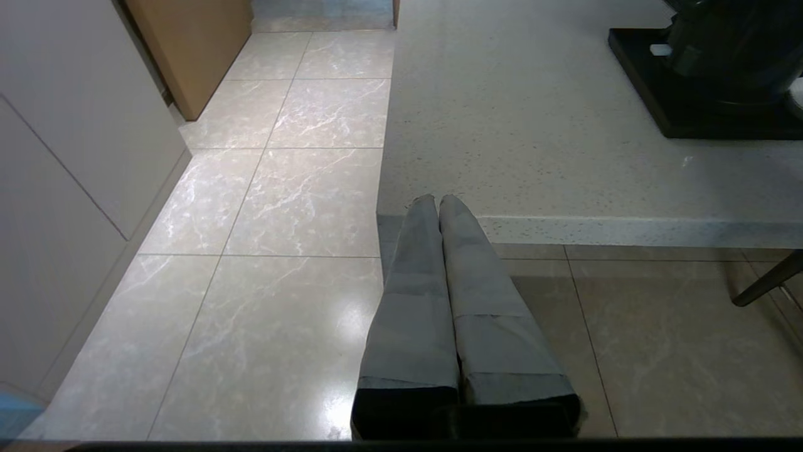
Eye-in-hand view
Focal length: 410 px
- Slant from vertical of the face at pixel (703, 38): 1°
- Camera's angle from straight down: 41°
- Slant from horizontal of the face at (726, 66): 88°
